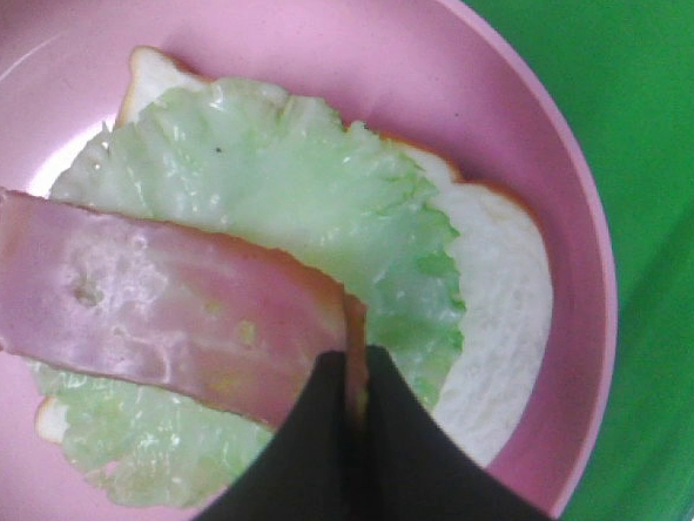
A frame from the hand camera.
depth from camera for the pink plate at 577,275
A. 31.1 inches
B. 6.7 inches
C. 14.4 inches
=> B. 6.7 inches
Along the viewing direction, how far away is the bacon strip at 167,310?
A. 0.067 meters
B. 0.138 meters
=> B. 0.138 meters
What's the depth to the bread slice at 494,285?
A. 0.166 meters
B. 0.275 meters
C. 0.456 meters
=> A. 0.166 meters
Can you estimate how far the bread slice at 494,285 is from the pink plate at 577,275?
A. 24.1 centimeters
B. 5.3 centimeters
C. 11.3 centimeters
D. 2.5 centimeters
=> D. 2.5 centimeters
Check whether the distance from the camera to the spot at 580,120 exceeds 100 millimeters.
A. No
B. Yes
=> B. Yes
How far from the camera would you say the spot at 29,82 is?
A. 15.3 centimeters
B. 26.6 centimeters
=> A. 15.3 centimeters
